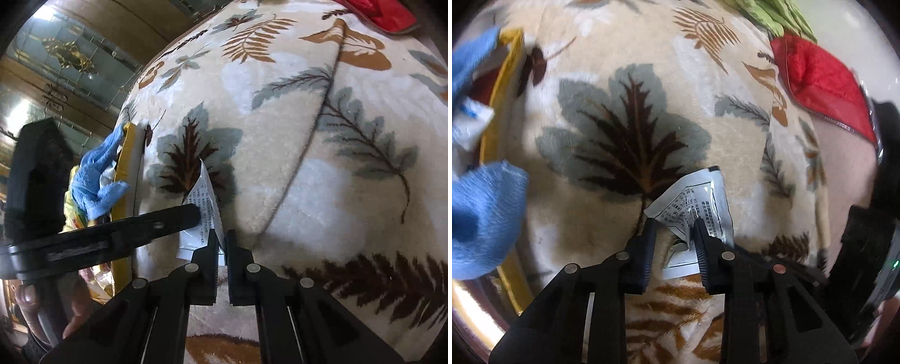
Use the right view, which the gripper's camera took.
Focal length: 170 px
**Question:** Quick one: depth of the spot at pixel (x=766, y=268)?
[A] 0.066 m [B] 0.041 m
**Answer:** [A]

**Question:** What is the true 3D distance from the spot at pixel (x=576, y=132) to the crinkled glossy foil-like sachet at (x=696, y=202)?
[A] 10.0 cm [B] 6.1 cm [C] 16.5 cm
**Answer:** [A]

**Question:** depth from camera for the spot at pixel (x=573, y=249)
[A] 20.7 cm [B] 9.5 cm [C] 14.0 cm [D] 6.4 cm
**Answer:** [B]

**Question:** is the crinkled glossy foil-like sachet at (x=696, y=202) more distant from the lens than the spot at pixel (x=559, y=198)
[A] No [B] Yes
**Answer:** [B]

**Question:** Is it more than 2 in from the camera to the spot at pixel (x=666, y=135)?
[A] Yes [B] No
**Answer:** [A]

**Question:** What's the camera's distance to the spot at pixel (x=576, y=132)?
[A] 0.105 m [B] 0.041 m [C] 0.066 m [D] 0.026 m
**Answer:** [A]

